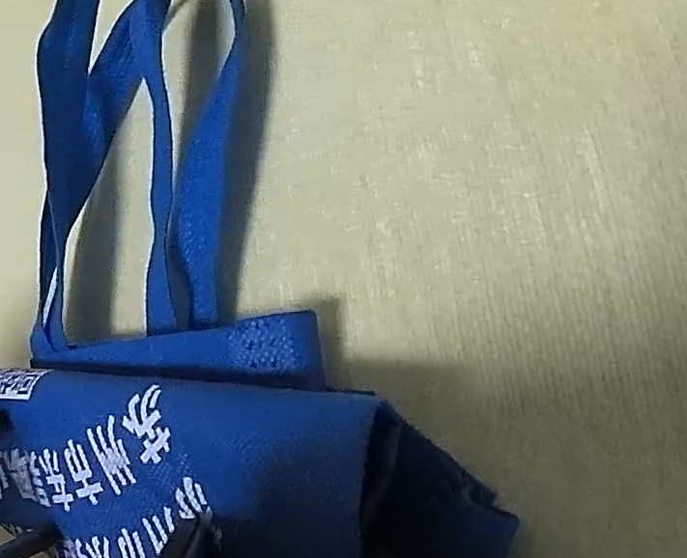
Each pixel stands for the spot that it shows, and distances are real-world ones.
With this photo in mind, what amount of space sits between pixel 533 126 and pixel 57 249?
18.0cm

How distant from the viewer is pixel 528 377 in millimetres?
149

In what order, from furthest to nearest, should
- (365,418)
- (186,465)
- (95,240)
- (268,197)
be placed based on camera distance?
(95,240) → (268,197) → (186,465) → (365,418)

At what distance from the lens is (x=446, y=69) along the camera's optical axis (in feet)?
0.577

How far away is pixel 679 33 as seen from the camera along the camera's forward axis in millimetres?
139

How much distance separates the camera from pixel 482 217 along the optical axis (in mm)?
163

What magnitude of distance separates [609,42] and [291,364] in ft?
0.356

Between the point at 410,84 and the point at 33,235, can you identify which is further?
the point at 33,235

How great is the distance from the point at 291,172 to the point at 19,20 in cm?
27.9

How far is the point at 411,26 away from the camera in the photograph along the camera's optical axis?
185mm

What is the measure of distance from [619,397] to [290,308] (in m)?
0.094

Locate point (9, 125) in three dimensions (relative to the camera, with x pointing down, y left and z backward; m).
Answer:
(-0.089, 0.180, -0.361)

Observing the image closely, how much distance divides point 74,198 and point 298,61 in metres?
0.105

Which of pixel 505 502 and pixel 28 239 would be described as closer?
pixel 505 502

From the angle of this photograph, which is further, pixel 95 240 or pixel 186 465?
pixel 95 240

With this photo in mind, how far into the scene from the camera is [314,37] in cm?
20.9

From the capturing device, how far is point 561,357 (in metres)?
0.145

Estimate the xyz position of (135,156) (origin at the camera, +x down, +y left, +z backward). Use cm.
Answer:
(-4.7, 7.7, -26.1)

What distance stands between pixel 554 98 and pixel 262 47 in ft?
0.343

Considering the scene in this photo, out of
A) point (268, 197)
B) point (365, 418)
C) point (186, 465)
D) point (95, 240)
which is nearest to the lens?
point (365, 418)

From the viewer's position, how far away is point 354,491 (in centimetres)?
12.4

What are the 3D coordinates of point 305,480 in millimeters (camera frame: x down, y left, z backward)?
(38, 7, -132)

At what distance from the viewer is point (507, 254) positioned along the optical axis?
0.157 metres
